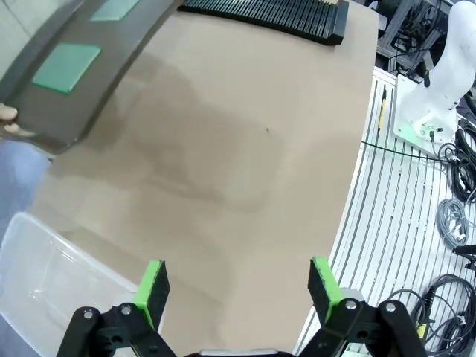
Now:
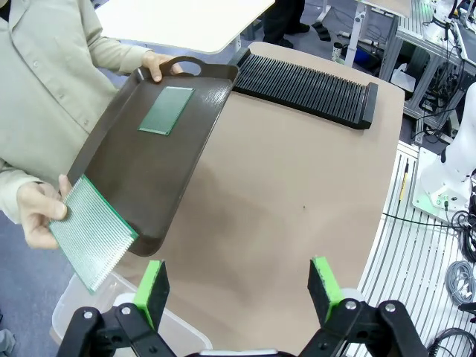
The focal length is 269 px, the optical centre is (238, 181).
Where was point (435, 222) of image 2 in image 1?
[420, 154]
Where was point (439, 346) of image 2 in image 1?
[435, 295]
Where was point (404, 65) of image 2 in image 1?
[375, 3]
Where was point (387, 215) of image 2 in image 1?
[366, 143]
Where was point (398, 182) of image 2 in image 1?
[375, 109]
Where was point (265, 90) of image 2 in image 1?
[218, 7]
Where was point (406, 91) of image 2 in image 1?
[377, 29]
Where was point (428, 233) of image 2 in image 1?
[414, 165]
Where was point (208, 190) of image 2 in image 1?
[151, 117]
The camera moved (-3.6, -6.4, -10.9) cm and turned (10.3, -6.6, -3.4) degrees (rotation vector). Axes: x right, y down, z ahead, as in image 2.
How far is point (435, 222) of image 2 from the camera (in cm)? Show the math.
In image 1: (420, 154)
Lens distortion: too large to triangulate
Depth ≈ 69.3 cm
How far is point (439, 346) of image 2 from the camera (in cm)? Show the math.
In image 1: (435, 295)
Lens distortion: too large to triangulate
Depth ≈ 50.3 cm
